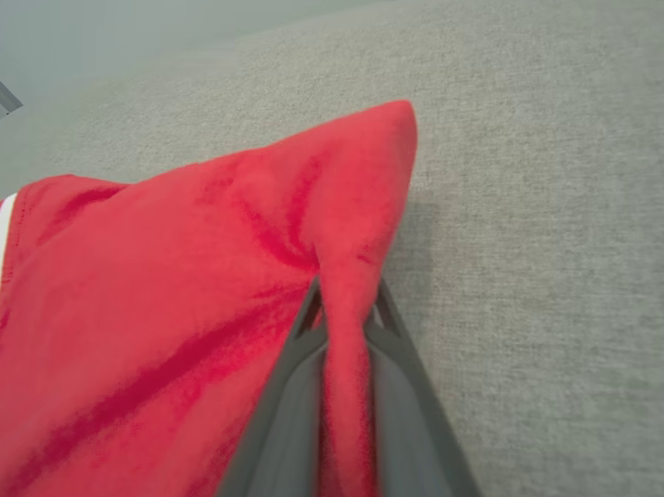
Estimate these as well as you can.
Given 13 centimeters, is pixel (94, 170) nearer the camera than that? No
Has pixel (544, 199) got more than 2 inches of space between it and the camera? Yes
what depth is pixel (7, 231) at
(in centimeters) 17.2 centimeters
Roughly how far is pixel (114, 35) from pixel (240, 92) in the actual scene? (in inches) 26.5 inches
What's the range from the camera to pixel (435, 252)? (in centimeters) 13.1 centimeters
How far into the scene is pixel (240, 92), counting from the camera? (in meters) 0.256 meters
